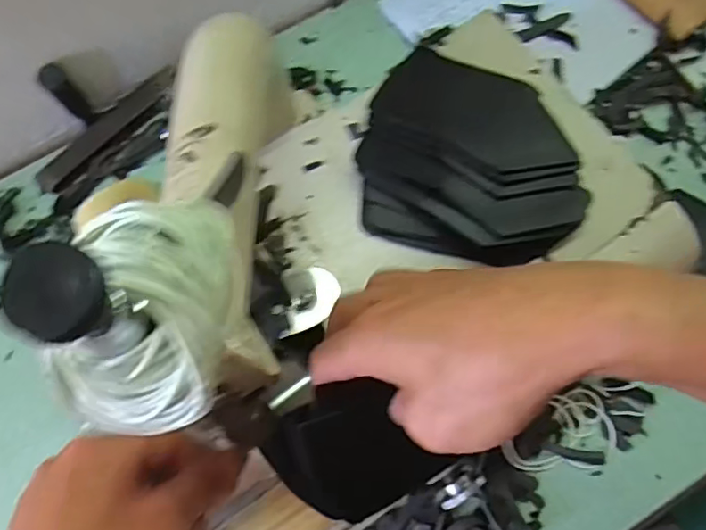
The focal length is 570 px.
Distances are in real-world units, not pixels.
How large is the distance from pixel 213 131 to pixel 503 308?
144 millimetres

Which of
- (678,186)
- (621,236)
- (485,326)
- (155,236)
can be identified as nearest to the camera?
(155,236)

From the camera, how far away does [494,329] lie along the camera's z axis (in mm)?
193

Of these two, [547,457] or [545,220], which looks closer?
[545,220]

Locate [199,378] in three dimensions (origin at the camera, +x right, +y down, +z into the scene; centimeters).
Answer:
(-4.4, 3.3, 16.3)

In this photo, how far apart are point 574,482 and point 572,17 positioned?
44.4cm

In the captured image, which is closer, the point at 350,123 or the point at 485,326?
the point at 485,326

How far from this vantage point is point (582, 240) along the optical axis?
1.167ft

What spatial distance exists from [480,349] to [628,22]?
0.52m

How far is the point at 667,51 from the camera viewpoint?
22.25 inches

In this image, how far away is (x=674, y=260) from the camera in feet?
1.16

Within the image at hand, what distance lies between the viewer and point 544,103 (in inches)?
14.42

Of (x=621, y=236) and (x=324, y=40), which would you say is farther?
(x=324, y=40)

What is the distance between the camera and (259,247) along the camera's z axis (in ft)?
1.18

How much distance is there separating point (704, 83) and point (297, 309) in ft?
1.58

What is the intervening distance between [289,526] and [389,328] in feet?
0.50

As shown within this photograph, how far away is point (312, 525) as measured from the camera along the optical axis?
1.033 ft

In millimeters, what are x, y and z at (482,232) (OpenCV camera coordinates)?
(76, -19, 333)

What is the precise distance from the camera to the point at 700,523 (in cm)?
125.1

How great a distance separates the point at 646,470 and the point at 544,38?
0.41 meters

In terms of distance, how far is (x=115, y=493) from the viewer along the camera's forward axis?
0.816ft

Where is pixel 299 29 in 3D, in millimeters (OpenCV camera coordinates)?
(-56, -244, 591)

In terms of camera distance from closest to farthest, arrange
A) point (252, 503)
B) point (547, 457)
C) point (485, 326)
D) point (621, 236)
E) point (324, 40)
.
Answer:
point (485, 326) → point (252, 503) → point (621, 236) → point (547, 457) → point (324, 40)
